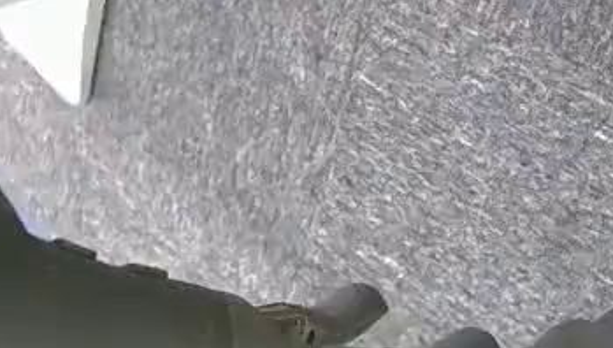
Q: From the camera, how far is the surface at (62, 174)?
A: 99.8 cm
Q: which one is more distant the surface at (0, 20) or the surface at (540, 104)
A: the surface at (0, 20)
Q: The surface at (183, 101) — depth?
A: 83.8 cm
Q: What's the distance to the surface at (387, 166) from the camera position?
A: 68.2 cm
